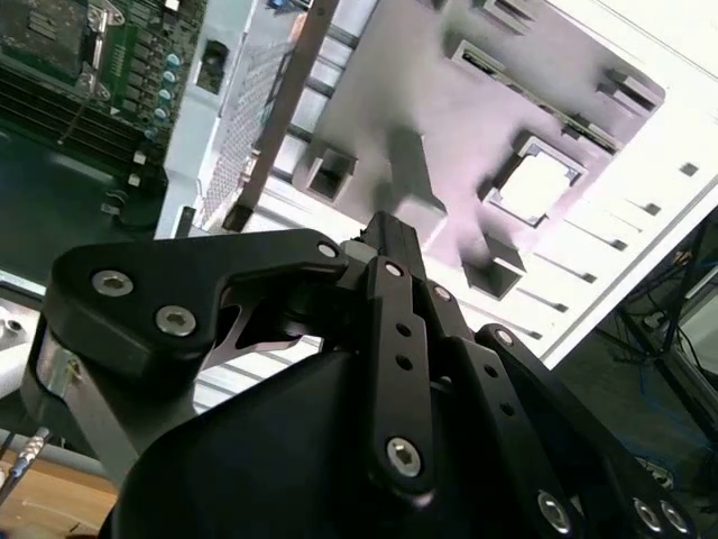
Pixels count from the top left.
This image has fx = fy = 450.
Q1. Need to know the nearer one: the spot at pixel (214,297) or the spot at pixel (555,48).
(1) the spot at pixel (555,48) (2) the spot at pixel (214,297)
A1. 2

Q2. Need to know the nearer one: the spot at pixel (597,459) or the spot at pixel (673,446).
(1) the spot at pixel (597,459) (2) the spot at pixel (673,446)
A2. 1

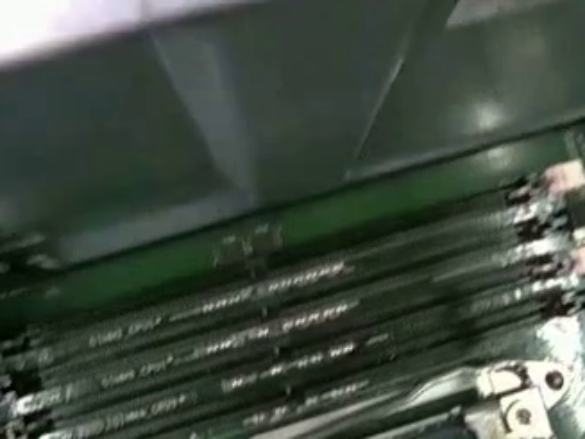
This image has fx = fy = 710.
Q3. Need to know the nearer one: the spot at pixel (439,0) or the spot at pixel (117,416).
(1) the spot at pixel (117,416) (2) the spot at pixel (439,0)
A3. 2

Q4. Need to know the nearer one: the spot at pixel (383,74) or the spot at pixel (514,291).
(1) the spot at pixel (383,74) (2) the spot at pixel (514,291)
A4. 1

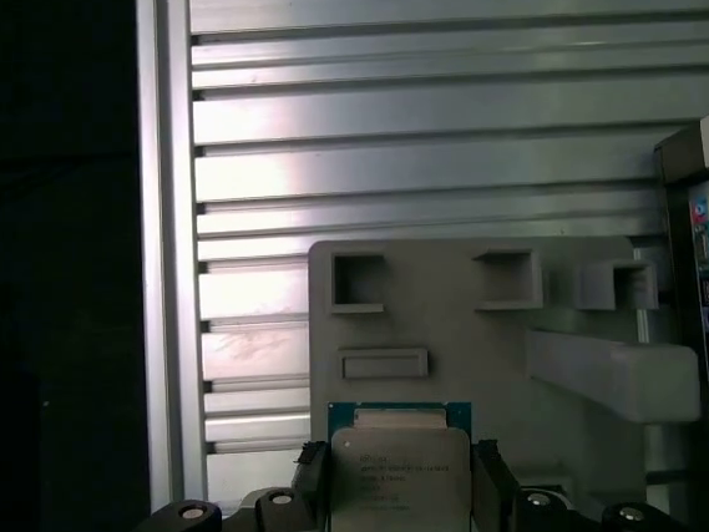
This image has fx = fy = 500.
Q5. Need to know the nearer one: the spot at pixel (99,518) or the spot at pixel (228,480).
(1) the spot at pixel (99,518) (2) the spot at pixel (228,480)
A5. 2

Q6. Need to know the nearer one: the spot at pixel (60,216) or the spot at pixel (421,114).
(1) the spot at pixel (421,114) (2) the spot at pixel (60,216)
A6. 1

